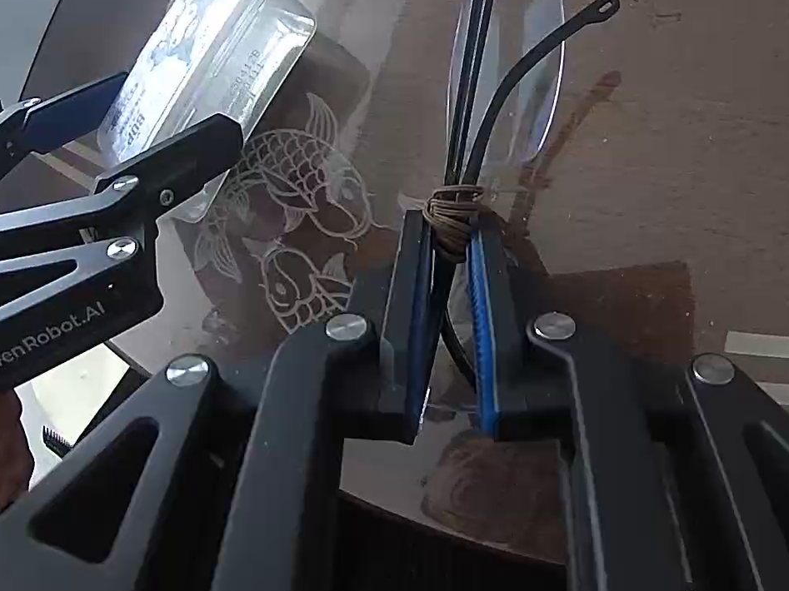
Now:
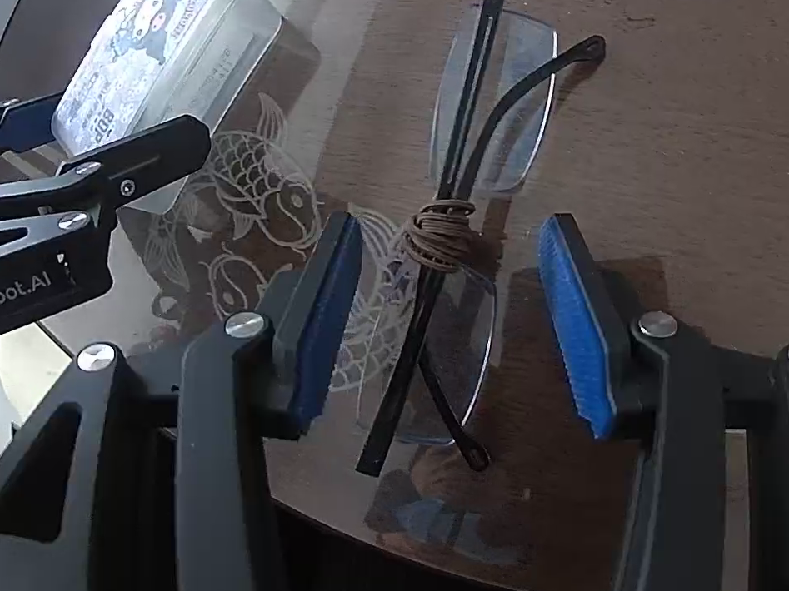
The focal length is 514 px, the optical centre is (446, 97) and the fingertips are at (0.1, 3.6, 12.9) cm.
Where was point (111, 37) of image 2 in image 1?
[152, 50]
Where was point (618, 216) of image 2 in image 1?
[655, 197]
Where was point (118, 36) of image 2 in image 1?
[158, 47]
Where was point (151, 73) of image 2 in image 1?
[181, 77]
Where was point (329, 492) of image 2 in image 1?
[381, 476]
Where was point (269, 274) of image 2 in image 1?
[321, 264]
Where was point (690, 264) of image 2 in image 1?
[722, 241]
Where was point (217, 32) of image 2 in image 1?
[247, 35]
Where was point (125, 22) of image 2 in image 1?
[165, 35]
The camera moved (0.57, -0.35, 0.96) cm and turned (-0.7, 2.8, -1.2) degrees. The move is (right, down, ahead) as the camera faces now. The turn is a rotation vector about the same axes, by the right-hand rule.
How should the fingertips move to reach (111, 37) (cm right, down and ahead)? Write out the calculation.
In image 1: (152, 50)
Lens distortion: too large to triangulate
Estimated depth: about 16.2 cm
Right of the camera: about -12.6 cm
Down from the camera: about -2.2 cm
Offset = (right, down, depth) - fingertips = (-12.6, -2.2, 16.2) - (0.1, 3.6, 12.9) = (-12.7, -5.8, 3.3) cm
If I closed now, would that point be between the fingertips? no
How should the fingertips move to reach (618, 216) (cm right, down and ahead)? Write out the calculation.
In image 1: (655, 197)
Lens distortion: significant, but it mostly cancels in the depth
With the camera's turn undone = (655, 197) rotated by (0.7, -2.8, 1.2) degrees = (624, 193)
Parallax in y = 193 - 216 = -23 px
Pixels from centre = 193 - 97 = 96 px
Depth = (focal length * move down - pixels from centre * move ahead) / parallax = (514 * (-0.35) - 96 * 0.96) / (-23) = (-179.9 - 92.16) / (-23) = -272.06 / (-23) = 11.8 cm
Right of the camera: about 4.2 cm
Down from the camera: about 2.9 cm
Offset = (right, down, depth) - fingertips = (4.2, 2.9, 11.8) - (0.1, 3.6, 12.9) = (4.1, -0.7, -1.1) cm
If I closed now, would that point be between the fingertips? maybe
